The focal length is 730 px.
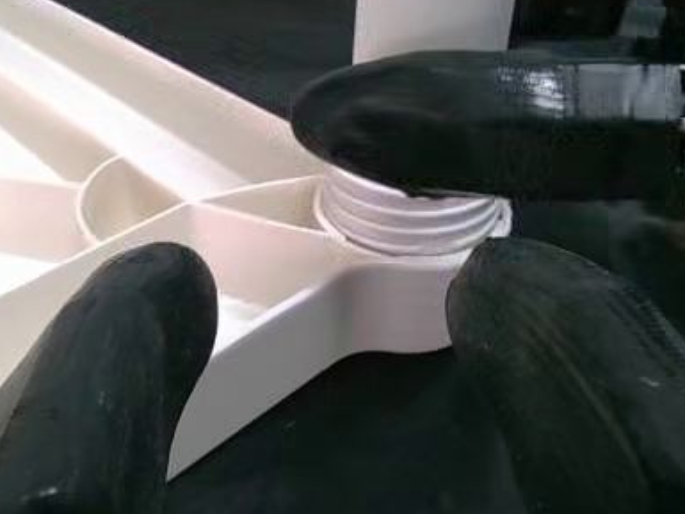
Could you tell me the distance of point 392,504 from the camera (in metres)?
0.161

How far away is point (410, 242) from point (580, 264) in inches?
3.56

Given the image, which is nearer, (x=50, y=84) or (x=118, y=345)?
(x=118, y=345)

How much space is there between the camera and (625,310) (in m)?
0.073

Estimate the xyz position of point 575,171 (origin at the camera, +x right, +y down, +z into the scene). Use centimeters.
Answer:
(4.1, -1.5, 13.1)

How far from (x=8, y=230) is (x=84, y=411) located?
17.9 centimetres

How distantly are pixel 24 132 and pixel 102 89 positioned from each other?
0.037 metres

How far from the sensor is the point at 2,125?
10.42 inches

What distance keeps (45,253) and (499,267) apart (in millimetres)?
167

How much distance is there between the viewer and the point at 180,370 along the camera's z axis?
0.282ft

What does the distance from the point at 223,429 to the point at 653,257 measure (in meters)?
0.147

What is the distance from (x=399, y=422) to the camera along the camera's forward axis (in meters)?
0.178

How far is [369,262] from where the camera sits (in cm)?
17.4

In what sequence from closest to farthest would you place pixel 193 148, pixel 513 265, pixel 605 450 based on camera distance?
pixel 605 450
pixel 513 265
pixel 193 148

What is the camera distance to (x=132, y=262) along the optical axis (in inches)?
3.61

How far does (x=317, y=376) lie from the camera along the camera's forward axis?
0.187m

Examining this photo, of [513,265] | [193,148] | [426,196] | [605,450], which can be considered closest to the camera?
[605,450]

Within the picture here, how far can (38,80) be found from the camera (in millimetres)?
283

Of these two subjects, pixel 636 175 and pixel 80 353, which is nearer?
pixel 80 353

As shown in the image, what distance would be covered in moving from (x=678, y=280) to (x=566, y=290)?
171 mm

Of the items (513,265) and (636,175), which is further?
(636,175)

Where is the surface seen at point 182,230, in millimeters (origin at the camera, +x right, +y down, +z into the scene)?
(-42, -7, 187)

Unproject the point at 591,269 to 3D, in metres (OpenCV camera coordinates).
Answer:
(0.027, 0.001, 0.082)
